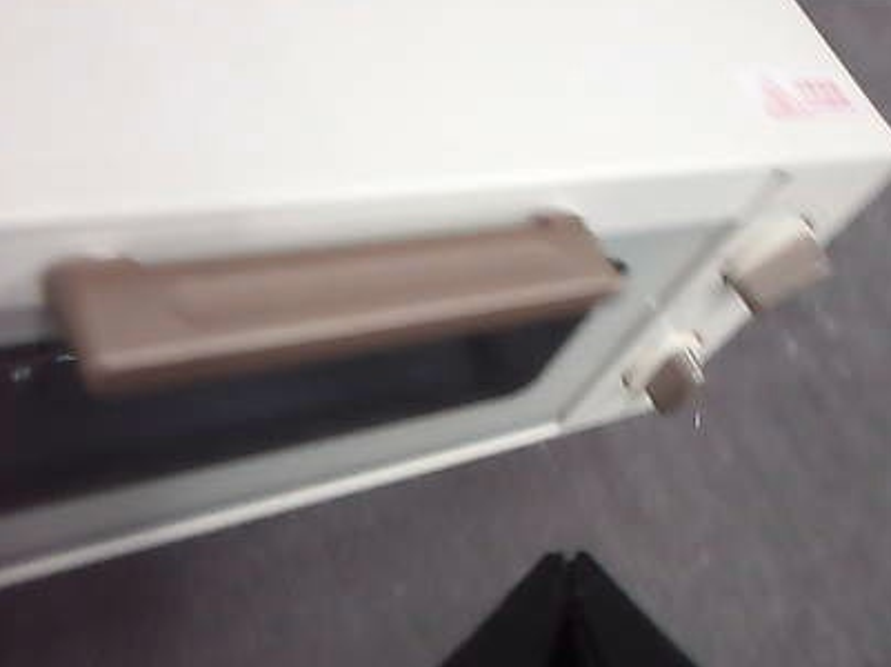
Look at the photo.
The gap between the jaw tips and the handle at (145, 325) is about 121 mm.
